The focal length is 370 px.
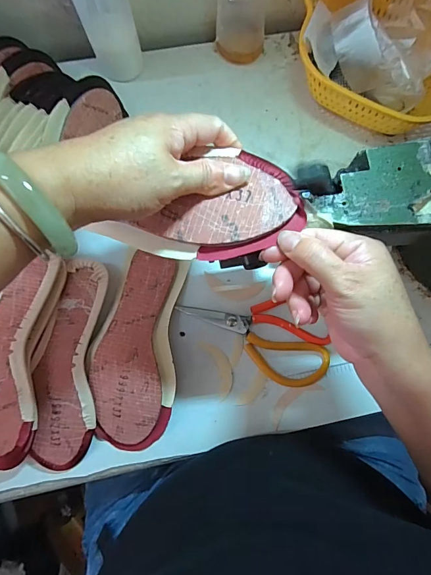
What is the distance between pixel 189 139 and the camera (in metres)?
0.250

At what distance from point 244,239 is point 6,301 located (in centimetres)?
29.1

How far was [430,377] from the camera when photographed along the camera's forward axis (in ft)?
0.771

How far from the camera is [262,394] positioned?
428 millimetres

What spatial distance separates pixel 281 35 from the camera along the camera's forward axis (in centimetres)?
51.8

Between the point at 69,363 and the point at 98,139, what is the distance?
271 millimetres

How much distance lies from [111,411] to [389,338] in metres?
0.308

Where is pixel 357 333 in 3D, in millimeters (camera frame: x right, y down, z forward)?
(96, 31, 239)

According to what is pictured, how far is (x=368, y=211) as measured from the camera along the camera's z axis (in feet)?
0.889

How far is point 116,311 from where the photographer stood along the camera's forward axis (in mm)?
434

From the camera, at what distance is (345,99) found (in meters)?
0.430

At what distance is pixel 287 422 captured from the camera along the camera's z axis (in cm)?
42.5

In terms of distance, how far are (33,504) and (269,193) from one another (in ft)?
3.013

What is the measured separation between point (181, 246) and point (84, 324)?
208 mm

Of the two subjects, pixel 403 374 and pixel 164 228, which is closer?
pixel 403 374

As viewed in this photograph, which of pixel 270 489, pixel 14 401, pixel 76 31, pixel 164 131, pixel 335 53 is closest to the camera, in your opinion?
pixel 164 131

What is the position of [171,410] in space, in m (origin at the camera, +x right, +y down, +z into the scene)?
(-0.048, 0.140, 0.418)

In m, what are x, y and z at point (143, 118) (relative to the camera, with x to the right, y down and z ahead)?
(-0.044, -0.105, 0.234)

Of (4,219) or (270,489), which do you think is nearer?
(4,219)

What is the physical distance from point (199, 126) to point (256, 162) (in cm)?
4.9

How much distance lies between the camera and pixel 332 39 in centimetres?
42.7

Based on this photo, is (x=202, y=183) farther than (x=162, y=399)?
No

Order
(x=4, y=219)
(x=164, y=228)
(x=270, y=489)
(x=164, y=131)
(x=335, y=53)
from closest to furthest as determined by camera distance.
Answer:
1. (x=4, y=219)
2. (x=164, y=131)
3. (x=164, y=228)
4. (x=270, y=489)
5. (x=335, y=53)
